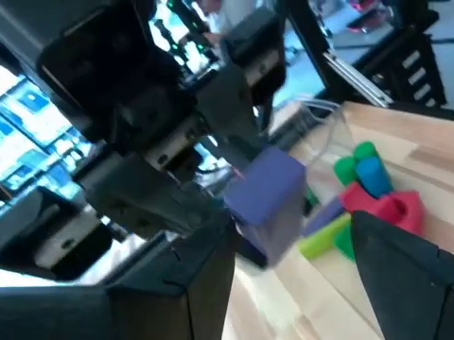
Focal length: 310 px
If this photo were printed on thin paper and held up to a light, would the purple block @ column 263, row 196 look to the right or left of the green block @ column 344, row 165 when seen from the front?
left

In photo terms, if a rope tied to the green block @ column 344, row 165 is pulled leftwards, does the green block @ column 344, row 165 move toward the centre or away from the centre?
toward the centre

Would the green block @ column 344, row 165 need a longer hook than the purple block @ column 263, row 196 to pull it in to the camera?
yes

